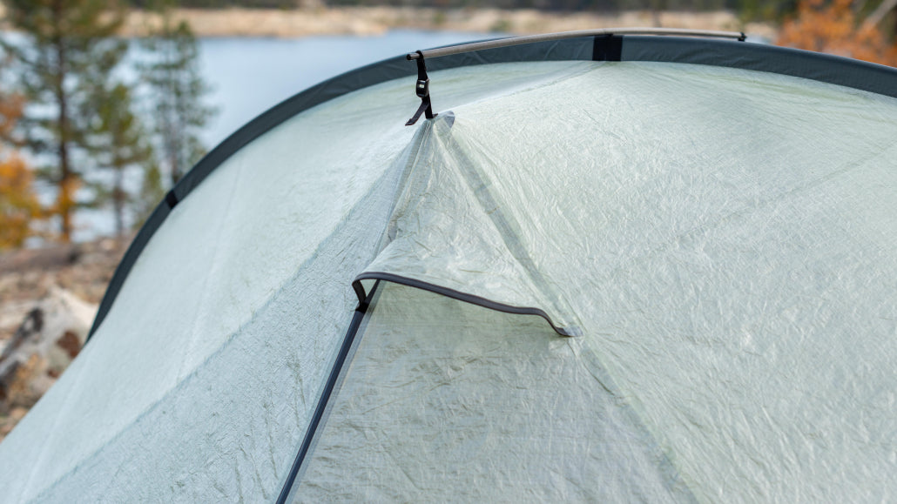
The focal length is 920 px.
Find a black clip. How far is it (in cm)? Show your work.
Position in the image: (421, 91)
Edges: (420, 51), (420, 117)
Size in the image = 117 - 51 = 66 px
True size ≈ 8.0 cm
Distance = focal length * true size / size in the image = 920 * 8.0 / 66 = 111.5 cm
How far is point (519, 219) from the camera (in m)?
1.088
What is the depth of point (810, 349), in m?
1.032
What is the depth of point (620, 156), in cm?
120.7
